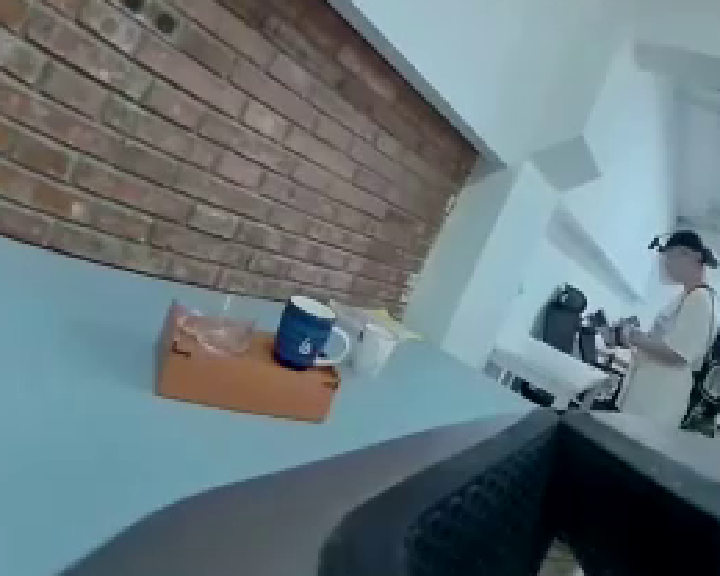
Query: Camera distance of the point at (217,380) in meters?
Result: 0.60
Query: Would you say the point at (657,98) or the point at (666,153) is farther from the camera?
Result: point at (666,153)
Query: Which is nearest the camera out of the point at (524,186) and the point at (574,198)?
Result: point at (524,186)
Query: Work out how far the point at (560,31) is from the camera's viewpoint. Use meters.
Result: 1.19
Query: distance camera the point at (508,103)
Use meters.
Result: 1.20
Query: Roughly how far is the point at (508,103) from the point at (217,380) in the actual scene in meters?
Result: 1.12
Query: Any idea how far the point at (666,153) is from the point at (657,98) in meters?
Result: 1.02
